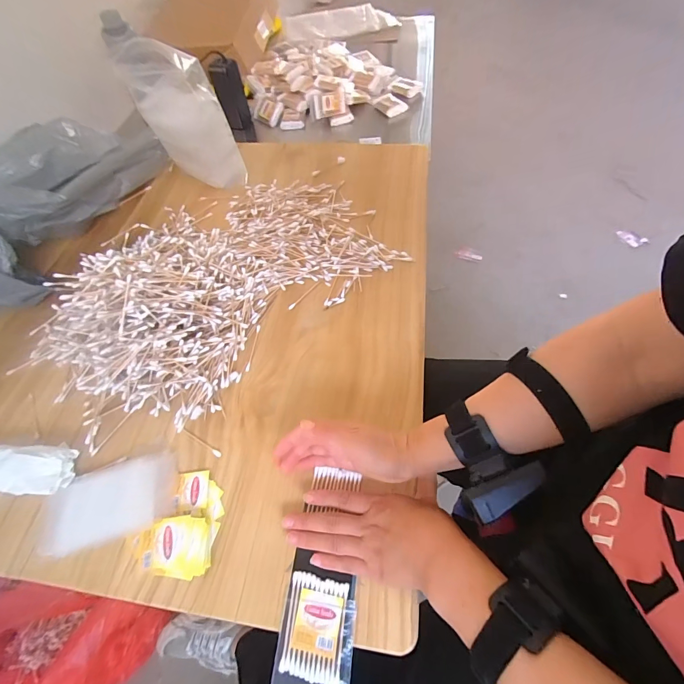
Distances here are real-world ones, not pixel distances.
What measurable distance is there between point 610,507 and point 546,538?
74mm

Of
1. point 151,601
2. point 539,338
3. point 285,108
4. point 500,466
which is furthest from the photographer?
point 539,338

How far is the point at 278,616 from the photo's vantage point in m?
0.324

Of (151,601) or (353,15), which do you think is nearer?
(151,601)

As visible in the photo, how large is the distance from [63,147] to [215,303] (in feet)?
1.181

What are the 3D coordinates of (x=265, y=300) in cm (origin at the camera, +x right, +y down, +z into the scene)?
(-11.2, -6.1, 52.4)

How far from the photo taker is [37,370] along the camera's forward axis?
491mm

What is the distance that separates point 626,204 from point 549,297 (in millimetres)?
1008

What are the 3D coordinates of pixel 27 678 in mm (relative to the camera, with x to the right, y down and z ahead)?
(-572, 613, 652)

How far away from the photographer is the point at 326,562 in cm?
33.7

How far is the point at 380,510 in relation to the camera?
33.8cm

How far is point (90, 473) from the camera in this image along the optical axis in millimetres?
405

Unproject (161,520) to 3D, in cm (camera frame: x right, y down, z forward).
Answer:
(-18.0, 17.9, 35.9)

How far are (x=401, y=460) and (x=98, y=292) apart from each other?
1.367ft

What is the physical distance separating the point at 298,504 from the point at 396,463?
122mm

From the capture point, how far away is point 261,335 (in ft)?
1.618

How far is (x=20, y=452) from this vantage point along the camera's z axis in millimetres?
390

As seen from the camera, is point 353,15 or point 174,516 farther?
point 353,15

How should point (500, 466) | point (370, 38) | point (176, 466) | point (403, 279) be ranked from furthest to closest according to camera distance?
point (370, 38), point (403, 279), point (176, 466), point (500, 466)

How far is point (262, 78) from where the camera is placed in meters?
0.936

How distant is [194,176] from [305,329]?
1.420 ft

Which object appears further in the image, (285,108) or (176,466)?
(285,108)

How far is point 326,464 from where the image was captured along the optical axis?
387 mm
